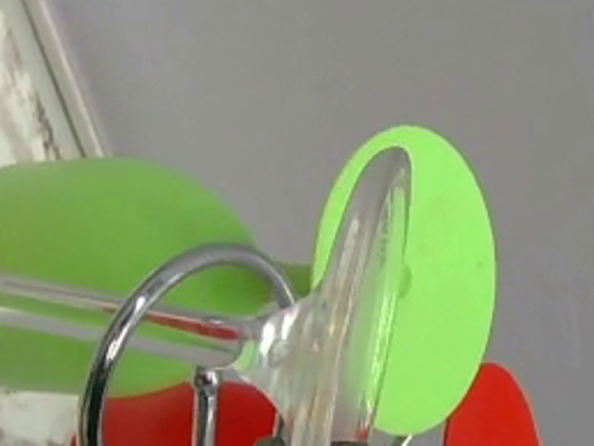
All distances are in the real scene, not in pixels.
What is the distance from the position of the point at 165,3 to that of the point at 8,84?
0.102 metres

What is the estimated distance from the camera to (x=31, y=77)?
563 millimetres

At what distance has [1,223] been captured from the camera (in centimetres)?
28.4

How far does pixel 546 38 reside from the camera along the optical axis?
44.5 centimetres

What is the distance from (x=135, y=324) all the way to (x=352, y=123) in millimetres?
389

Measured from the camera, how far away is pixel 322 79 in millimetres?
517

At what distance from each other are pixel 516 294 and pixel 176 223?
30.7 cm

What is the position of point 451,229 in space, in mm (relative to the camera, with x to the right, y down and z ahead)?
(40, 2, 236)

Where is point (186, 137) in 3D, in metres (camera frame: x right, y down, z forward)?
(-0.068, -0.052, 0.584)

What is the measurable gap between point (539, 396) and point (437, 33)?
0.230 metres

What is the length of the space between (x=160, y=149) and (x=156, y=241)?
347 mm

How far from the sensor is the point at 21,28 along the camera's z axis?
0.558 metres

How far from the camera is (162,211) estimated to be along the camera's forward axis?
268mm

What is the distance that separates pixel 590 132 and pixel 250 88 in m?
0.196

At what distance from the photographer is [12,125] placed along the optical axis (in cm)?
55.0

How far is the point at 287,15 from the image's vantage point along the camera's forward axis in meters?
0.509

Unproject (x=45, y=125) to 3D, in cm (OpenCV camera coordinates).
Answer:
(-15.2, -5.7, 57.1)

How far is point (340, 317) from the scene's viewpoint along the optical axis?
139mm
